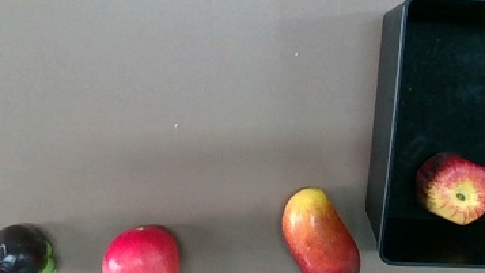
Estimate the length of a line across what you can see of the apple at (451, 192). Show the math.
True size ~ 6.1 cm
Opposite edges: (440, 216), (467, 160)
Apparent size = sqrt((467 - 440)**2 + (216 - 160)**2) = 62 px
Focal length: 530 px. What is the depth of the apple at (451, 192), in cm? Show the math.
Distance = focal length * true size / apparent size = 530 * 6.1 / 62 = 52.1 cm
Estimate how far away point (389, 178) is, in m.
0.47
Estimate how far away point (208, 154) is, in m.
0.56
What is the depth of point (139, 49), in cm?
53.7
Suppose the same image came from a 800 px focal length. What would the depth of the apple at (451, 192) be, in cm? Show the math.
Distance = focal length * true size / apparent size = 800 * 6.1 / 62 = 78.7 cm
